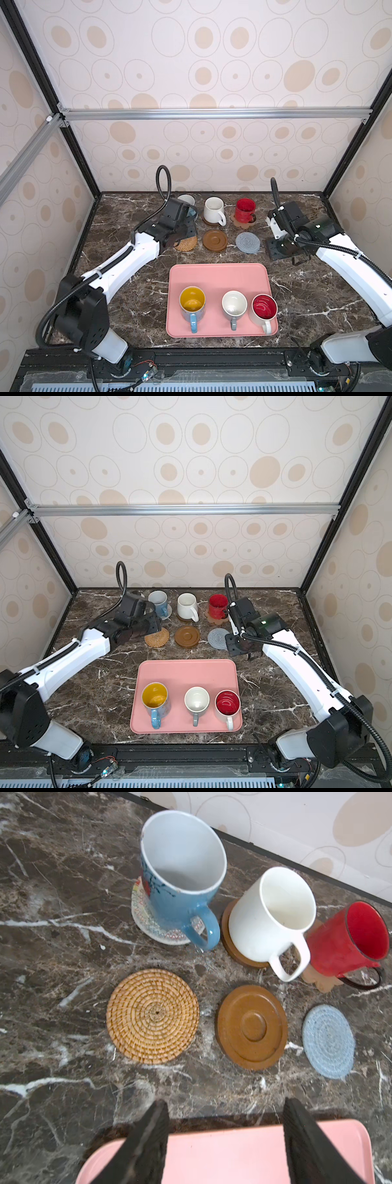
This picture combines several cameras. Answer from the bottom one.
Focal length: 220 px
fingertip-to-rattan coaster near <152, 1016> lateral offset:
9cm left
